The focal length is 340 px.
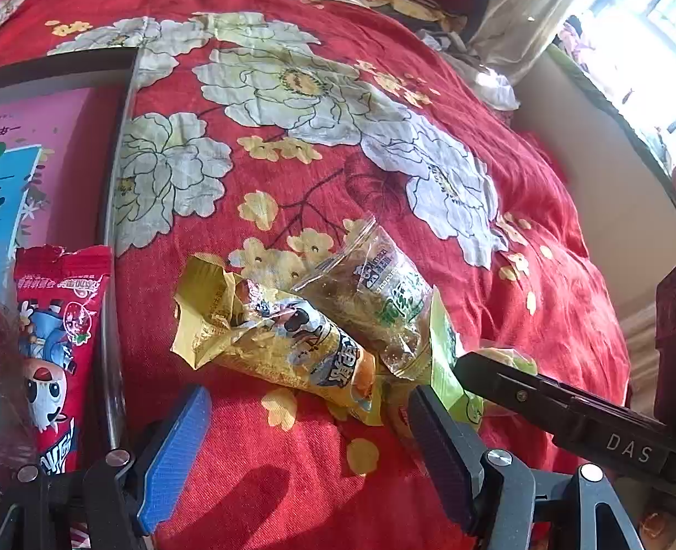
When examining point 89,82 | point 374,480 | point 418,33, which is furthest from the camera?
point 418,33

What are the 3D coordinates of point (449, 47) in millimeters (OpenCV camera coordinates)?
(518, -1031, 1235)

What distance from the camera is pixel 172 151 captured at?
0.173 m

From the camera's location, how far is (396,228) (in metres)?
0.199

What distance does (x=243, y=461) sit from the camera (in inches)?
4.49

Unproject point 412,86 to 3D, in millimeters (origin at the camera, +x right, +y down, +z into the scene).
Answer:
(90, -221, 350)

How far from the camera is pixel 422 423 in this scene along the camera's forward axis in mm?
99

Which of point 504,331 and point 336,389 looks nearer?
point 336,389

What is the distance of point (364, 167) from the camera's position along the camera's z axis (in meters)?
0.211

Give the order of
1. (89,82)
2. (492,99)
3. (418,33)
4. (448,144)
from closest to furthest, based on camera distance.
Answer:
(89,82), (448,144), (492,99), (418,33)

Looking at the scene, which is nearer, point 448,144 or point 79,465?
point 79,465

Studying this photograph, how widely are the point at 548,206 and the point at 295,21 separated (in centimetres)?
38.4

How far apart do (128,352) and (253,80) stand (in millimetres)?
222

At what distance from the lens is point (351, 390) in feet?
0.447

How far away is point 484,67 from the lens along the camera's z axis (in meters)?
1.099

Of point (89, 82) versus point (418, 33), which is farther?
point (418, 33)

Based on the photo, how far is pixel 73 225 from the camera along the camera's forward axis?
0.127 meters

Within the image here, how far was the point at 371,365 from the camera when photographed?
13.8 centimetres

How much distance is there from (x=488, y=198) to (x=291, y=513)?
10.95 inches

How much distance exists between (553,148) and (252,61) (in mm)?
1578

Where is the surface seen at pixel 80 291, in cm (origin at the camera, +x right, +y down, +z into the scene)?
(-7.9, 0.4, 8.3)

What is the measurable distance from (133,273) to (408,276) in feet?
0.418

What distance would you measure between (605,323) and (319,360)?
33.0cm
